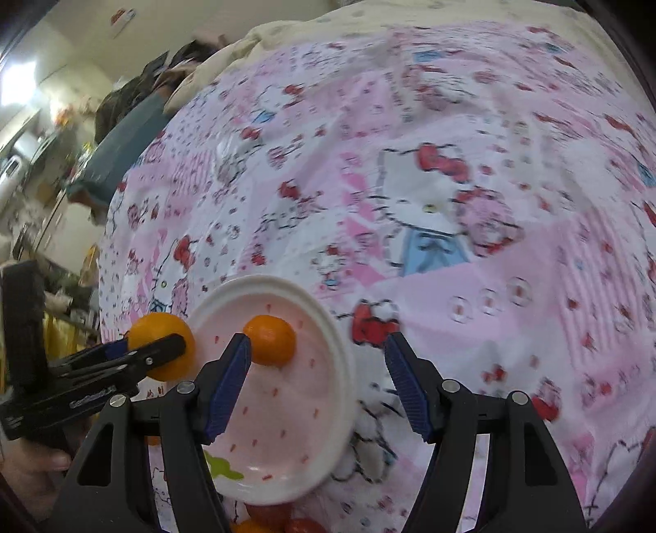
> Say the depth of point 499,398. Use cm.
I'd estimate 6.5 centimetres.
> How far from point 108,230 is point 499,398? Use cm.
Just about 57.7 centimetres.
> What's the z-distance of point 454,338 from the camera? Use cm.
Maybe 13.9 centimetres.
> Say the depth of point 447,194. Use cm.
Estimated at 18.1 centimetres.
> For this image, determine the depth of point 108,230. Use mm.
I'd estimate 365 millimetres.
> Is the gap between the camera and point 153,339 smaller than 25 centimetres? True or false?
true
